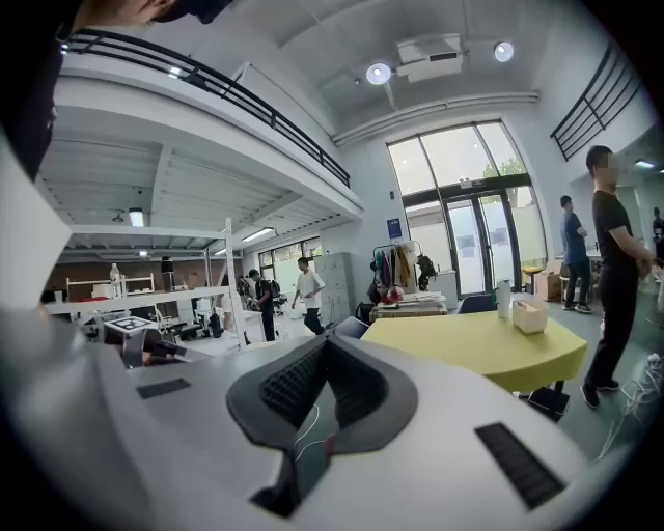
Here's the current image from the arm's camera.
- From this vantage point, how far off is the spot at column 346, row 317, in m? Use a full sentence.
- In camera coordinates, the spot at column 346, row 317 has a depth of 3.75 m.
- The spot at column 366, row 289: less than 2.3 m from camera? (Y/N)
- N.
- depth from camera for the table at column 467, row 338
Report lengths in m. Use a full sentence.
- The image puts the table at column 467, row 338 at a depth of 0.62 m.
